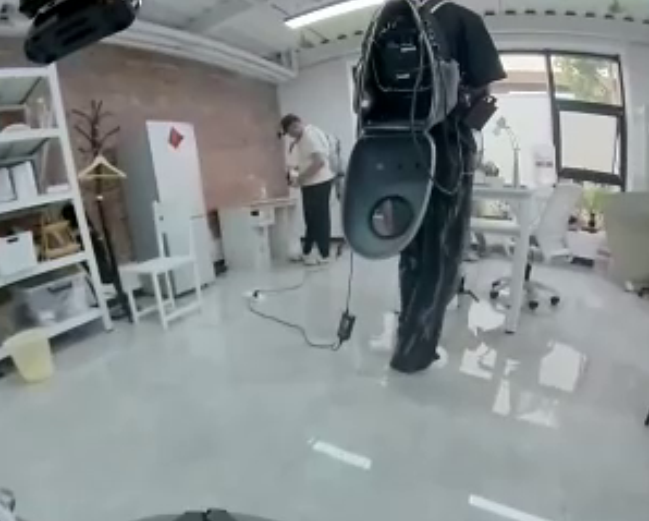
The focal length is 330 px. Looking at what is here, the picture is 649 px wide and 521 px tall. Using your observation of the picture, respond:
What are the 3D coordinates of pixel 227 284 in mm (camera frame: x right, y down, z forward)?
(-904, 206, 3089)

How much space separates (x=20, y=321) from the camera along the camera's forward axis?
1519 mm

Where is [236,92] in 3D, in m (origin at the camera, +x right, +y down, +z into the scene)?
(-1.012, -2.245, 4.279)

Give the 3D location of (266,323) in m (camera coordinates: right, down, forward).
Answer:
(-0.358, 0.397, 2.095)

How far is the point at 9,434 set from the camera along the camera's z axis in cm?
82.2

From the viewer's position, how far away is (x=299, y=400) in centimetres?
127.0

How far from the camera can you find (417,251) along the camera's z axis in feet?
4.703

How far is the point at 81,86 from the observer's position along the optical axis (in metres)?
2.356

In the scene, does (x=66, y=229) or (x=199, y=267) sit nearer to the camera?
(x=66, y=229)

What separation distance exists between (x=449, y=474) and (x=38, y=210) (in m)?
2.810

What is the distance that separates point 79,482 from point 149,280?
244.0 centimetres

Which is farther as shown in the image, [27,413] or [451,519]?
[27,413]

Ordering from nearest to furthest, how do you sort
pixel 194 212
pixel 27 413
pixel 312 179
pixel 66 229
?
pixel 27 413
pixel 66 229
pixel 194 212
pixel 312 179

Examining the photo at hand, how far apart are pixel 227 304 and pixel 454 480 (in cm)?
203.2

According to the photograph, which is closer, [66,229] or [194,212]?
[66,229]

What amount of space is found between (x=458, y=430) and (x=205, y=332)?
149.8 centimetres

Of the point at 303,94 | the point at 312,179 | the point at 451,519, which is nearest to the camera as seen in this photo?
the point at 451,519

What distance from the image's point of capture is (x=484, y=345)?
1810 millimetres

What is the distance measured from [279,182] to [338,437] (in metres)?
4.573

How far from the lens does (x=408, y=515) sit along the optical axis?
0.755 m

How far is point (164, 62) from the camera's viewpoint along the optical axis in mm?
3200

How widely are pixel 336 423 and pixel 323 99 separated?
15.861 ft

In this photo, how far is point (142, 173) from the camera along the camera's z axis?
2.529 metres
